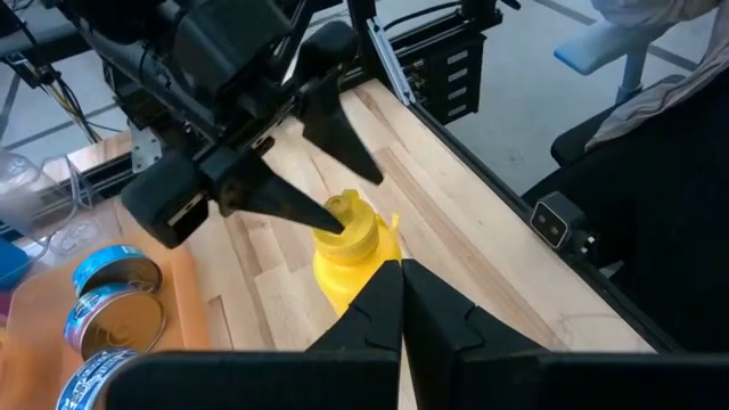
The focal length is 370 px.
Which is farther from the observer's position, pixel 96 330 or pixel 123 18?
pixel 96 330

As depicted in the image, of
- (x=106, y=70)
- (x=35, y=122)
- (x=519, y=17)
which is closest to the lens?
(x=106, y=70)

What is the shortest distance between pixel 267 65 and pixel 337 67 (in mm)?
54

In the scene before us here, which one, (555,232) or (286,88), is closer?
(286,88)

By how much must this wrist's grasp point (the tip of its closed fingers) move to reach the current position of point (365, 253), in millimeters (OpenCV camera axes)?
(-12, 11, 145)

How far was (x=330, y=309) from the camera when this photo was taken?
1.354ft

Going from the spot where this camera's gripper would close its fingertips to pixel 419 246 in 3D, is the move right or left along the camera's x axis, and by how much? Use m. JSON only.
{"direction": "right", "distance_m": 0.052}

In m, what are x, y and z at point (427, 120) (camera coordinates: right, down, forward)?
(0.095, -0.140, 0.581)

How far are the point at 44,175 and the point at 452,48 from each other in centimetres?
68.0

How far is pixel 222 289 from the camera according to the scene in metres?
0.453

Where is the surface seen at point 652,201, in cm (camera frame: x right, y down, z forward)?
(46.0, -1.3, 59.0)

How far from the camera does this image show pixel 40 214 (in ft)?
1.555

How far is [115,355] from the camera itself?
34.0cm

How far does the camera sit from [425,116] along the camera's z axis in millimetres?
586

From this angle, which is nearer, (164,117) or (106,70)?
(106,70)

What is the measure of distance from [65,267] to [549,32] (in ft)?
8.090

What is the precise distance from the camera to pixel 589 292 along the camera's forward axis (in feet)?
1.223

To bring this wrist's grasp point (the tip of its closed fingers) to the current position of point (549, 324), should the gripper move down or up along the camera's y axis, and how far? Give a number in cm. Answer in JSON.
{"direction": "down", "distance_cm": 9.4}

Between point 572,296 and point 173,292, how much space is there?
0.461 metres

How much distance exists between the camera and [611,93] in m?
1.730

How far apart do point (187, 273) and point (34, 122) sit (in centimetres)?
292.2

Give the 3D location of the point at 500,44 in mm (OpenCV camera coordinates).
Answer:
(775, -956, 2137)

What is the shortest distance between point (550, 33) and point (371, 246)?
2381mm

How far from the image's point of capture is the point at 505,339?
0.061 m

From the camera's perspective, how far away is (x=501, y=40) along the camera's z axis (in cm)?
217.0

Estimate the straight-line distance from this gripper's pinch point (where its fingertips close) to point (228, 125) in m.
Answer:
0.159

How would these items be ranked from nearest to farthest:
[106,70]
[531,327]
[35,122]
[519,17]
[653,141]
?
[531,327] < [106,70] < [653,141] < [519,17] < [35,122]
